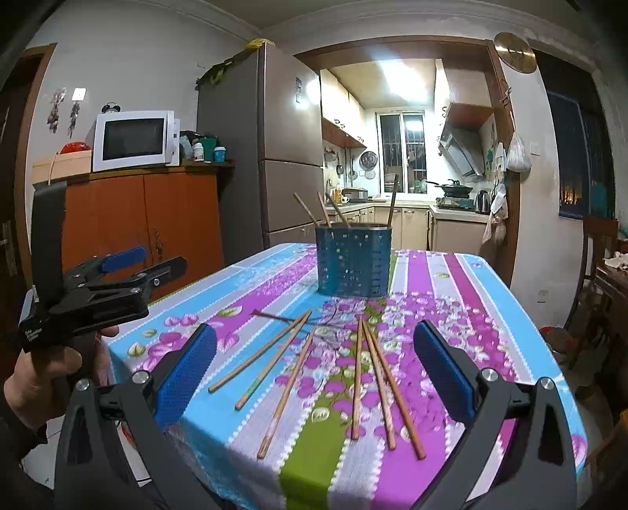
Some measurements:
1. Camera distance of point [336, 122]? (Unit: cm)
222.3 cm
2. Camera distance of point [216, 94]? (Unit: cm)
110.9 cm
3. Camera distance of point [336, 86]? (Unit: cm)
218.3 cm
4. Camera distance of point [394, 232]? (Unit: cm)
318.2 cm
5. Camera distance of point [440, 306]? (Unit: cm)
40.6 cm
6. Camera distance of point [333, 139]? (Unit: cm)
285.4 cm
